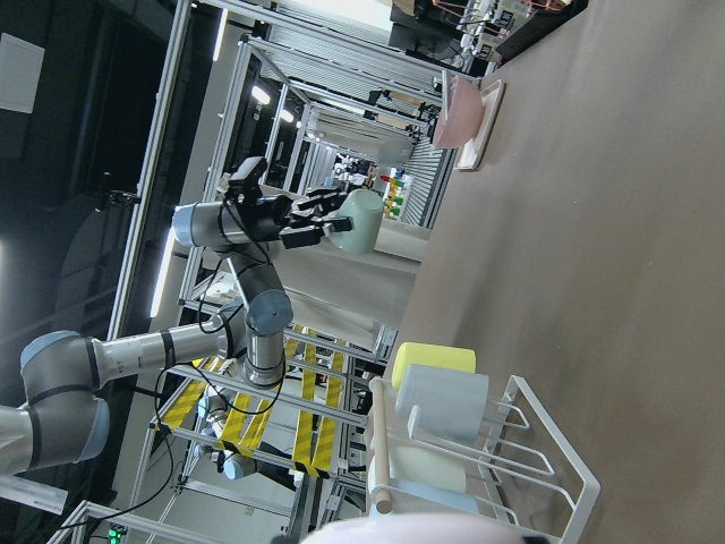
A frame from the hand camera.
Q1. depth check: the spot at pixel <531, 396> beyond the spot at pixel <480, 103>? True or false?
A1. False

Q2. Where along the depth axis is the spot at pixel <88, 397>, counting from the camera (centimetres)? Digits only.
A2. 104.7

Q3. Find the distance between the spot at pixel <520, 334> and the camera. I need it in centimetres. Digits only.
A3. 70.0

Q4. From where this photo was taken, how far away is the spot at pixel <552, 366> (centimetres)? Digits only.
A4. 58.3

